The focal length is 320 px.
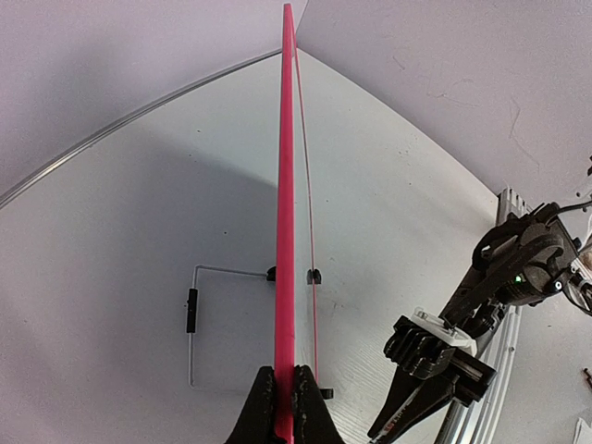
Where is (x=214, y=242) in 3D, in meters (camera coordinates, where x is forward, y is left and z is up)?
(0.423, 0.101, -0.037)

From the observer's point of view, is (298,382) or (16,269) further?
(16,269)

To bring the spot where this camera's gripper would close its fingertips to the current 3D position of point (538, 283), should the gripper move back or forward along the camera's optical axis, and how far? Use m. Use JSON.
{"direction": "forward", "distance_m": 0.077}

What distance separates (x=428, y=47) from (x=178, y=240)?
711 mm

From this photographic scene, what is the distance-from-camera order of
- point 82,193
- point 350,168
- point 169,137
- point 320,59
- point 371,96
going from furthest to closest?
point 320,59
point 371,96
point 350,168
point 169,137
point 82,193

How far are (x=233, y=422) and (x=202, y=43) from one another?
655 mm

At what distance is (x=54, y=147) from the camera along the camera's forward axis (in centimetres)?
41.6

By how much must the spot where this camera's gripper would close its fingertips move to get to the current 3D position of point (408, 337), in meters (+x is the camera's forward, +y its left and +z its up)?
(0.078, -0.073, -0.022)

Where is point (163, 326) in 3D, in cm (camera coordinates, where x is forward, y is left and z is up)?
(34.2, 15.0, -13.2)

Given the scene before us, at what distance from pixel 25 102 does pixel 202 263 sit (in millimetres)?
353

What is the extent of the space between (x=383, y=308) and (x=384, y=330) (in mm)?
35

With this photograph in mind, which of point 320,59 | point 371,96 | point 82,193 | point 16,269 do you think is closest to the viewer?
point 16,269

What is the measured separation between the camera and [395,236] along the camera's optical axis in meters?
0.53

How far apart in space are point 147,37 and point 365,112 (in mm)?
515

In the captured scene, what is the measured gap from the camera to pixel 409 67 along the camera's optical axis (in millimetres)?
711

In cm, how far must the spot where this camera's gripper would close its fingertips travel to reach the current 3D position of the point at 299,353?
30.2

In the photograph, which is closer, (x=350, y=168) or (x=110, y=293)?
(x=110, y=293)

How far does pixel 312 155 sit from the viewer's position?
0.58 meters

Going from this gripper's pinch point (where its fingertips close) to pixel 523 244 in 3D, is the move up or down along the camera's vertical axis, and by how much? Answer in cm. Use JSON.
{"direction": "up", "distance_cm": 3.1}

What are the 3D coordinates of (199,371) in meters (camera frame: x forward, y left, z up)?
(0.327, 0.103, -0.181)

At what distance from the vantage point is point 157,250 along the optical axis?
392mm

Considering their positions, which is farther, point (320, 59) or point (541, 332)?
point (320, 59)

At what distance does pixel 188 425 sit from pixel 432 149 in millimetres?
769

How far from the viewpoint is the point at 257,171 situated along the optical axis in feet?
1.70

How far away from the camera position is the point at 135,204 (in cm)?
41.7

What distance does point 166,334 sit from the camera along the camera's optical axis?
1.110ft

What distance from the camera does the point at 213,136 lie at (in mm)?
531
